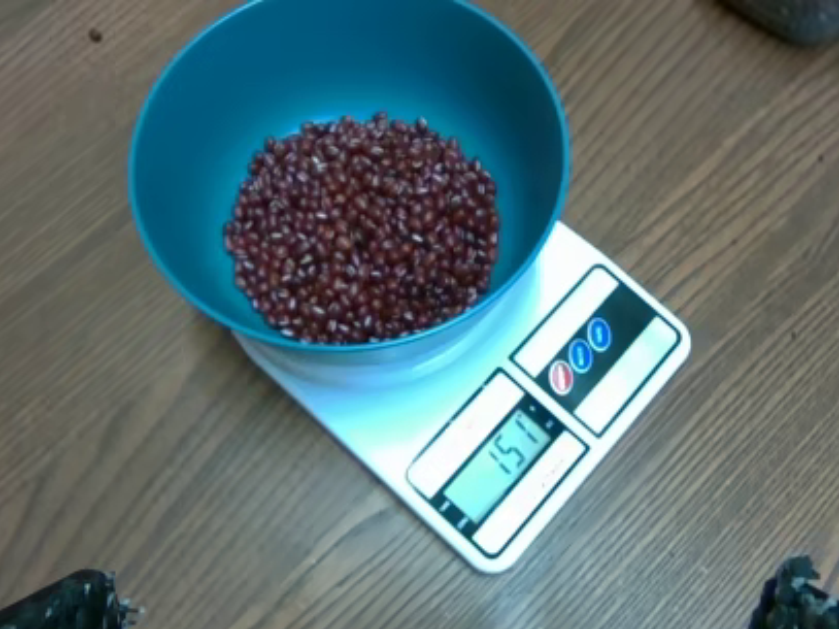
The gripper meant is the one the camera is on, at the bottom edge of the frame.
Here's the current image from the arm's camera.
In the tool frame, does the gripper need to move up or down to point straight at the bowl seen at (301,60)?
In the gripper frame, the vertical direction toward the bowl seen at (301,60) is up.

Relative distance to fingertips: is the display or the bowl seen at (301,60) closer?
The display.

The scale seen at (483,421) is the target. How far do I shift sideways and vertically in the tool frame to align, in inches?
The gripper should go 0.5 in to the right and 3.2 in down.

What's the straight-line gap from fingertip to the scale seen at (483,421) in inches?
8.2 in from the fingertips.

